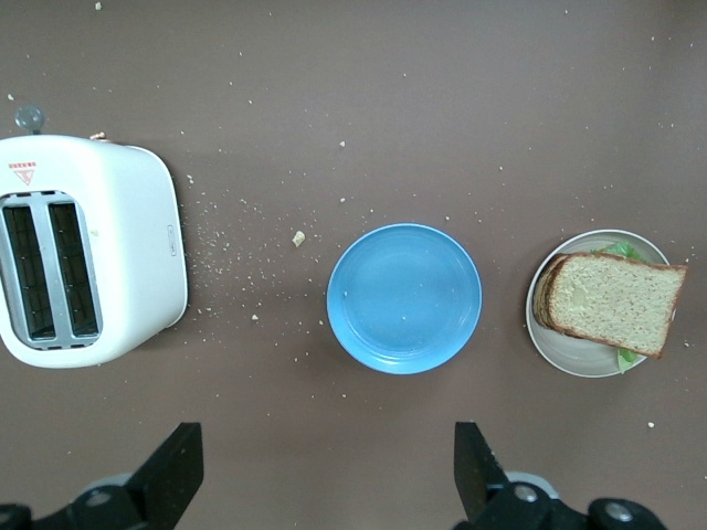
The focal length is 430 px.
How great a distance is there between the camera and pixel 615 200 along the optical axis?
554mm

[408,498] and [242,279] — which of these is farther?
[408,498]

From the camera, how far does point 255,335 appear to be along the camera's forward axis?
57.6 cm

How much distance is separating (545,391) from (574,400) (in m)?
0.046

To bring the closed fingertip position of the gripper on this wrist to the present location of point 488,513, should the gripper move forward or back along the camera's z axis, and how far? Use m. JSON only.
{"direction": "back", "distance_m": 0.068}

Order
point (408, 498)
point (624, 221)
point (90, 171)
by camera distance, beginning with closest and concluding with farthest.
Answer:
point (90, 171)
point (624, 221)
point (408, 498)

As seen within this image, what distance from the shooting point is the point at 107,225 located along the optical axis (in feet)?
1.284

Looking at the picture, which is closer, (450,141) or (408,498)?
(450,141)

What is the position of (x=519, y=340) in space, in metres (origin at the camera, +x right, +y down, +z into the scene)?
(0.222, 0.097, 0.584)

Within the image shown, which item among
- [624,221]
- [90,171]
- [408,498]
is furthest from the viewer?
[408,498]

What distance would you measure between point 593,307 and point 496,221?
0.160 m

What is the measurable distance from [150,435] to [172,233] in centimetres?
29.9

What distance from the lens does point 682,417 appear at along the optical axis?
1.985 ft

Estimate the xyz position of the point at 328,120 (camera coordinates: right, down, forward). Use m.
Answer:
(-0.035, -0.185, 0.530)

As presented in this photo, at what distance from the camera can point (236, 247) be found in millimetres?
555

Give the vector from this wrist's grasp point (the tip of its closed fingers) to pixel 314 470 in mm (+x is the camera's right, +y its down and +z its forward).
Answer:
(-51, 226, 447)

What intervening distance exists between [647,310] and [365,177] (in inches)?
14.96

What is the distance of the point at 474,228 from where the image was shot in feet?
1.825

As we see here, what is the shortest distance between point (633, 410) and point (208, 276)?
2.033 feet

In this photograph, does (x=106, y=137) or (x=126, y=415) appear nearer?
(x=106, y=137)

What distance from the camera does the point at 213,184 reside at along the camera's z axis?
0.541 metres

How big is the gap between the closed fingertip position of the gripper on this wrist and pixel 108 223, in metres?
0.333

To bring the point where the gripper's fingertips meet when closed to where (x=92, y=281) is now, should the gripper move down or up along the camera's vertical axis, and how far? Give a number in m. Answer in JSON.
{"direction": "up", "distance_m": 0.052}

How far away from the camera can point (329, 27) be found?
512mm

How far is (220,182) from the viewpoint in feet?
1.774

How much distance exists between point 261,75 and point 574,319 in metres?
0.491

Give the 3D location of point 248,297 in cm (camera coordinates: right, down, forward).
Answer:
(-14.5, 3.7, 56.7)
